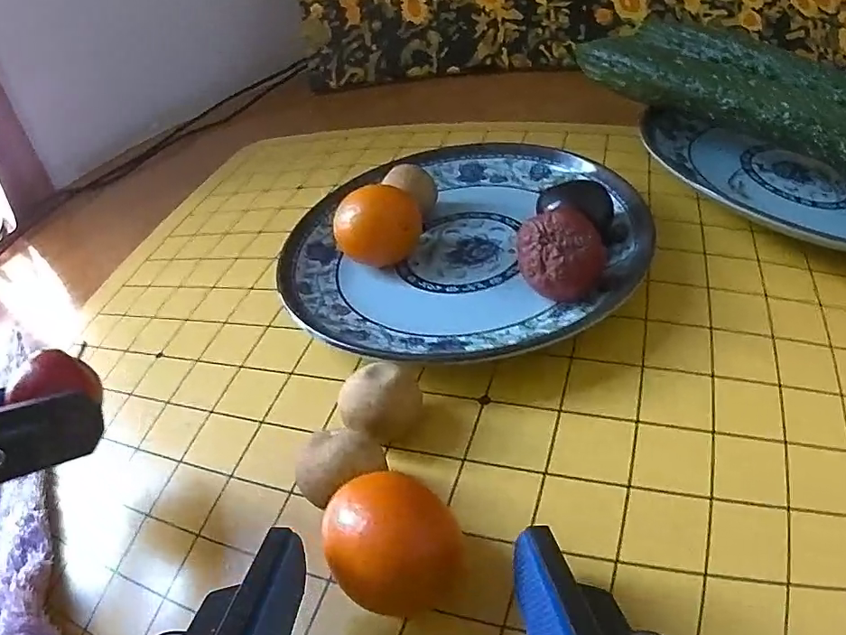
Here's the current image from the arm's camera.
- Please compare the orange fruit at pixel column 393, row 546 and the blue patterned plate at pixel column 458, row 302 and say which is nearer to the camera.
- the orange fruit
- Is the wrinkled red fruit at pixel column 558, row 245 or is the small tan fruit at pixel column 332, row 457 the farther one from the camera?
- the wrinkled red fruit
- Do you know how wide the orange fruit at pixel column 393, row 546 is?
- 1 in
